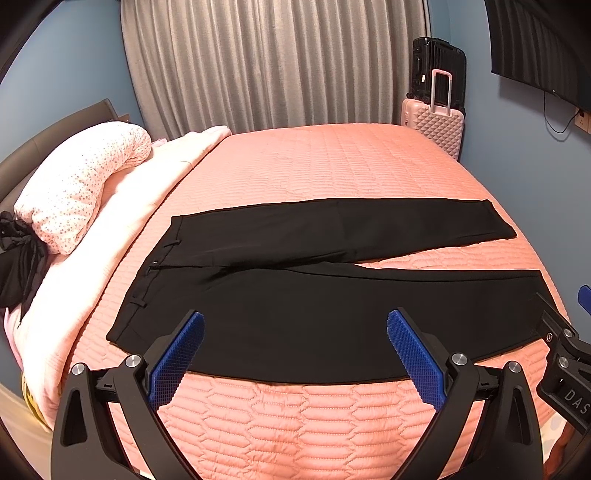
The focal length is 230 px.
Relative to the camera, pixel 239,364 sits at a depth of 28.0 centimeters.
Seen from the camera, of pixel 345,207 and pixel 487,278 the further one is pixel 345,207.
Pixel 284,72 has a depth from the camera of 127.5 centimeters.
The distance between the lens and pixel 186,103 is 144.4 centimeters.
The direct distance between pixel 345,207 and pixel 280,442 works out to 48.1 centimeters.
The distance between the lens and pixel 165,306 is 35.4 centimeters.
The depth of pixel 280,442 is 20.4 centimeters.
